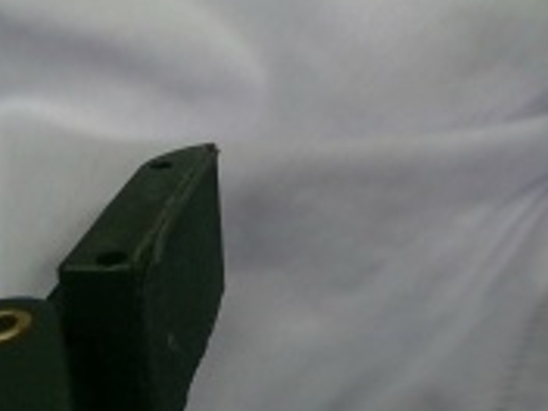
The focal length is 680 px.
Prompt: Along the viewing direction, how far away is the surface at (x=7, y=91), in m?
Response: Approximately 0.142 m

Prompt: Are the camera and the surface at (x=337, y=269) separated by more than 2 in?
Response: Yes

